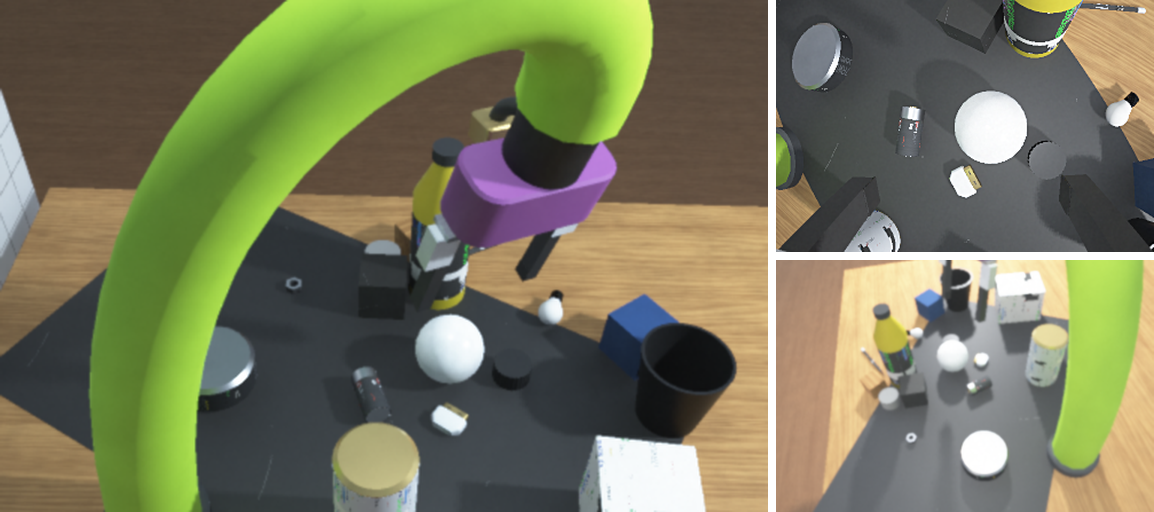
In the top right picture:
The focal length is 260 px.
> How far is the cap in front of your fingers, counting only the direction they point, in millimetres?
It's 119 millimetres.
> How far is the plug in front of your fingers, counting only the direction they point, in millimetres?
It's 130 millimetres.
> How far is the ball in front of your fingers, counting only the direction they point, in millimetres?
It's 86 millimetres.
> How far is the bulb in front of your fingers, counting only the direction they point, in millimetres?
It's 118 millimetres.
